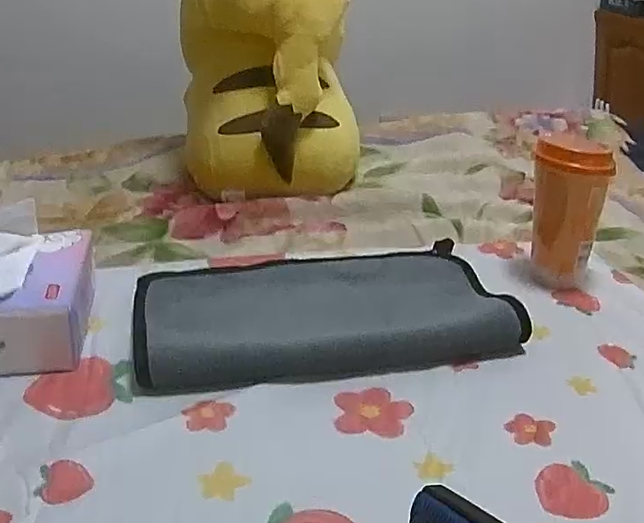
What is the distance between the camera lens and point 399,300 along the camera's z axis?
547mm

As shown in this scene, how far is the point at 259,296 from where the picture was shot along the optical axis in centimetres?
54.8

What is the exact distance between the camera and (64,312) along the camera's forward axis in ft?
1.45

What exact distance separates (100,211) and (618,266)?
25.51 inches

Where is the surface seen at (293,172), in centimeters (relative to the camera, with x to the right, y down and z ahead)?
(-3.4, -11.1, 83.0)

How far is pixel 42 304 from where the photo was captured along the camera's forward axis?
437 mm

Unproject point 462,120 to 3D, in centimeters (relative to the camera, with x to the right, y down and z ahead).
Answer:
(25.9, -25.5, 116.3)

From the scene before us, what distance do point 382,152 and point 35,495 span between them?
82.6 centimetres

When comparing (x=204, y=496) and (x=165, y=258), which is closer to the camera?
(x=204, y=496)

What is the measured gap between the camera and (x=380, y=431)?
1.340 ft

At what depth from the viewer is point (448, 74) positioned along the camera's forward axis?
192.7 cm

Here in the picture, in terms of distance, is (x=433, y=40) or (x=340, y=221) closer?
(x=340, y=221)

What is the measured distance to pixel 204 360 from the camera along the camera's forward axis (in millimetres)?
441

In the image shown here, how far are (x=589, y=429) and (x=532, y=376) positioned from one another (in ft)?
0.22

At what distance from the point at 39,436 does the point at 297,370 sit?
181 millimetres

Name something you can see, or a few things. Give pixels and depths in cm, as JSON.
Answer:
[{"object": "tissue box", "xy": [26, 304], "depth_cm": 43.5}, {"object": "grey towel", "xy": [322, 316], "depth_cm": 51.3}, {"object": "strawberry-print sheet", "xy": [286, 478], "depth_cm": 36.4}]

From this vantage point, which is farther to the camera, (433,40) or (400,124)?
(433,40)

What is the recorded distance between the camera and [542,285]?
0.61 metres
